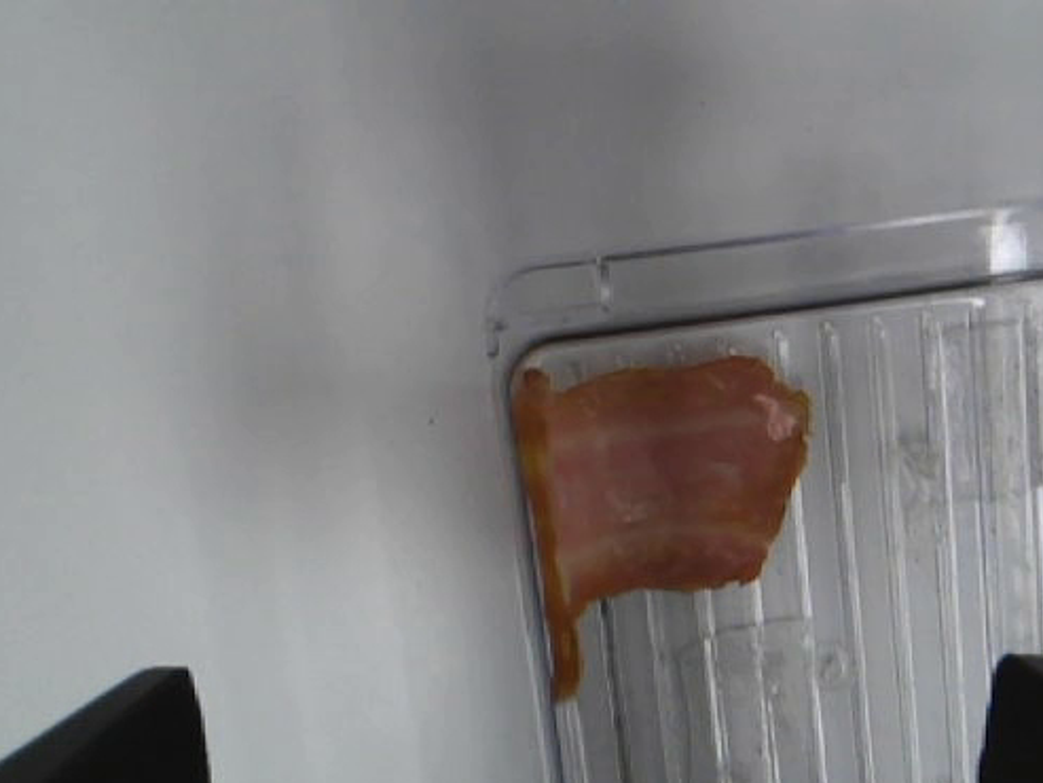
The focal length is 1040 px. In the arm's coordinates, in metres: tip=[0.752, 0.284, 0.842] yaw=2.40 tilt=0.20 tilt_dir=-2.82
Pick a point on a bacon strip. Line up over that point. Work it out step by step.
Bacon strip: at (661, 470)
Where the gripper would land: (537, 517)
Offset right in the image ≈ 0.027 m
Offset up in the image ≈ 0.009 m
Image right, in the arm's axes = (cos(yaw), sin(yaw)) = (cos(2.40), sin(2.40)) = (-0.737, 0.675)
Image up, in the arm's axes = (-sin(yaw), cos(yaw)) = (-0.675, -0.737)
Move = offset right · image right + offset up · image up = 0.027 · (-0.737, 0.675) + 0.009 · (-0.675, -0.737) = (-0.026, 0.012) m
Target = tip + move = (0.752, 0.284) + (-0.026, 0.012) = (0.726, 0.296) m
Length of the move = √((-0.026)² + 0.012²) = 0.029 m
Lined up before the move (within 0.02 m)? 0.029 ≥ 0.02, so no
